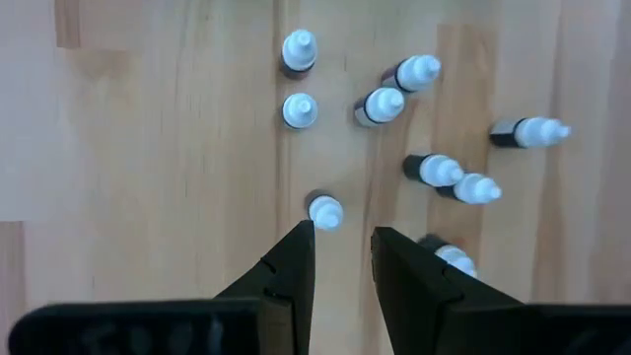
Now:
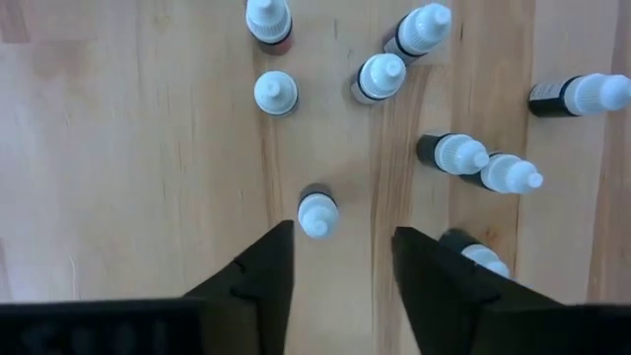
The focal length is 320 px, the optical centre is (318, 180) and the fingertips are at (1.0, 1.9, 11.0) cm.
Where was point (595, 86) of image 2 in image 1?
[537, 126]
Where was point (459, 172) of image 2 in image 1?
[439, 184]
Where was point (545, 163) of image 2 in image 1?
[502, 181]
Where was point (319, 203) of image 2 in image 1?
[330, 201]
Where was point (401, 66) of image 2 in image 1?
[402, 99]
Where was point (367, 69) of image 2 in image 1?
[374, 98]
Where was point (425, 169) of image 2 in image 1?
[409, 181]
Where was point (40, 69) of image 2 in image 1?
[87, 72]
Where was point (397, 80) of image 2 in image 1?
[398, 109]
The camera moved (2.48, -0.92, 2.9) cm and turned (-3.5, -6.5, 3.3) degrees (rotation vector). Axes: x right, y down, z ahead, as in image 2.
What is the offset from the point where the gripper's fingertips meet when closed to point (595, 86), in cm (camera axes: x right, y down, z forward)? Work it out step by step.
In image 1: (537, 126)
Lens distortion: small
Corrected for the turn = (537, 126) rotated by (3.5, 6.5, -3.3) degrees = (594, 85)
Parallax in x = 594 - 595 = -1 px, too small to triangulate
Estimated depth ≈ 13.2 cm
Right of the camera ≈ 11.6 cm
Down from the camera ≈ -3.9 cm
From the fingertips = (right, down, depth) - fingertips = (11.6, -3.9, 13.2) - (1.0, 1.9, 11.0) = (10.6, -5.8, 2.2) cm
Between the fingers? no
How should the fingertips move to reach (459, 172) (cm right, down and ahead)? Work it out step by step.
In image 1: (439, 184)
Lens distortion: small
Corrected for the turn = (439, 184) rotated by (3.5, 6.5, -3.3) degrees = (482, 156)
Parallax in x = 482 - 459 = 23 px
Pixels from centre = 482 - 318 = 164 px
Depth = (focal length · move right - pixels from centre · move ahead) / parallax = (320 · 2.48 - 164 · 2.9) / 23 = (793.6 - 475.6) / 23 = 318 / 23 = 13.8 cm
Right of the camera = (x - centre x) · depth / focal length = (459 - 318) · 13.8 / 320 = 6.1 cm
Down from the camera = (y - centre y) · depth / focal length = (172 - 180) · 13.8 / 320 = -0.3 cm
From the fingertips = (right, down, depth) - fingertips = (6.1, -0.3, 13.8) - (1.0, 1.9, 11.0) = (5.1, -2.2, 2.8) cm
Between the fingers? no
